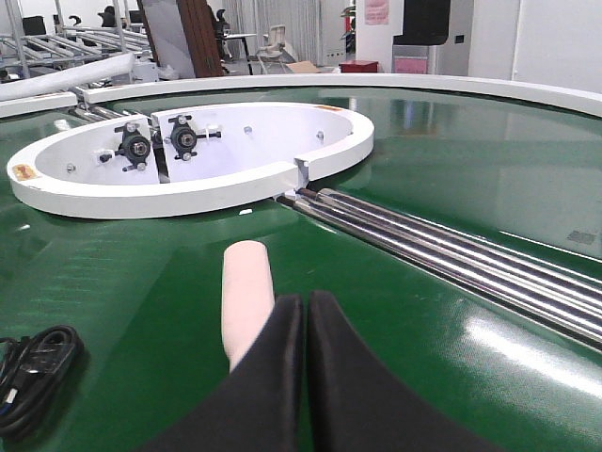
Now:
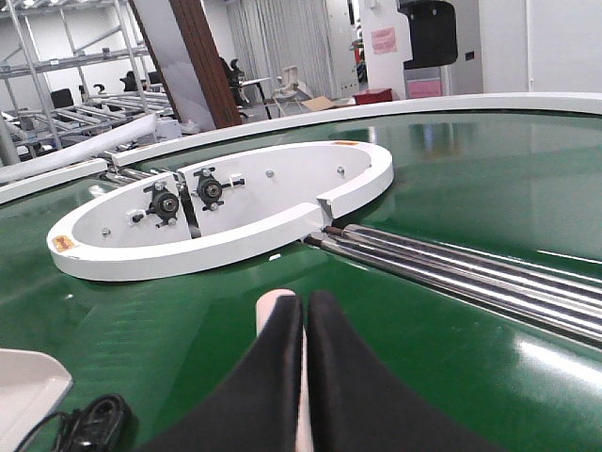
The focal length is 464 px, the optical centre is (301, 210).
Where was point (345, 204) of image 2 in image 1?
[323, 168]
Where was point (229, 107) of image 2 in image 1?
[212, 58]
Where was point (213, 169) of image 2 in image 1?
[189, 117]
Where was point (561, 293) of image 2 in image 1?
[523, 274]
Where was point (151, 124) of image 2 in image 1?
[128, 64]
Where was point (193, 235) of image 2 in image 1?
[162, 182]
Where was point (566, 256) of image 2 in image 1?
[532, 241]
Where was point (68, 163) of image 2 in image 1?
[35, 93]
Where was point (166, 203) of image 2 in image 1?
[136, 147]
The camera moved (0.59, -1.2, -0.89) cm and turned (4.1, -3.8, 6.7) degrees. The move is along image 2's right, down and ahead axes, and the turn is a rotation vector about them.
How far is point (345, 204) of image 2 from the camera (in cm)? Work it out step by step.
In image 1: (323, 168)
Lens distortion: small
With the camera's turn undone = (323, 168) rotated by (-4.1, 3.8, -6.7) degrees = (351, 197)
Shift in y = 197 − 204 = -7 px, too small to triangulate
Depth by eye ≈ 70.5 cm
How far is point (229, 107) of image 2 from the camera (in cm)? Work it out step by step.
In image 1: (212, 58)
Lens distortion: small
With the camera's turn undone = (212, 58) rotated by (-4.1, 3.8, -6.7) degrees = (230, 105)
Shift in y = 105 − 107 = -2 px, too small to triangulate
Depth by eye ≈ 210.4 cm
